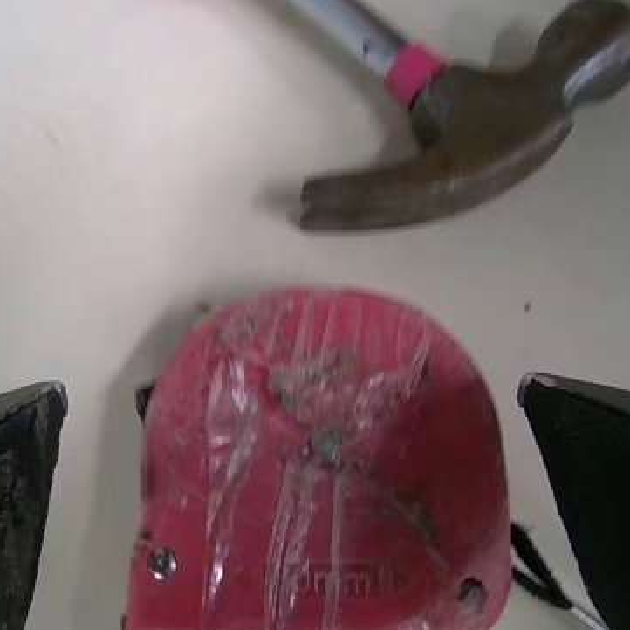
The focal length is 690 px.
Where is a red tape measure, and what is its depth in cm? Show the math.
Location: (320, 472)
Endpoints: (142, 465), (505, 470)
Size in the image = √((505 − 142)² + (470 − 465)²) = 363 px
True size ≈ 5.1 cm
Depth = focal length × true size / size in the image = 690 × 5.1 / 363 = 9.7 cm
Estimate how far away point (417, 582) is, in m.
0.090
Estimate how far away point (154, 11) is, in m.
0.149
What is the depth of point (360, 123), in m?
0.139
